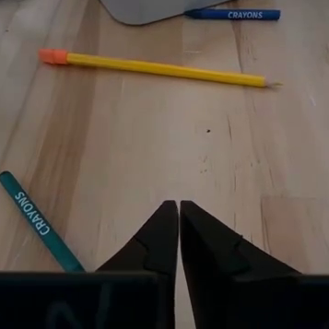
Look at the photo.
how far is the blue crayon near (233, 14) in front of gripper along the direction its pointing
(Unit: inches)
8.2 inches.
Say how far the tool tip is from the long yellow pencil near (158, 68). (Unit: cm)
15.3 centimetres.
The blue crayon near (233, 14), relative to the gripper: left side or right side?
Right.
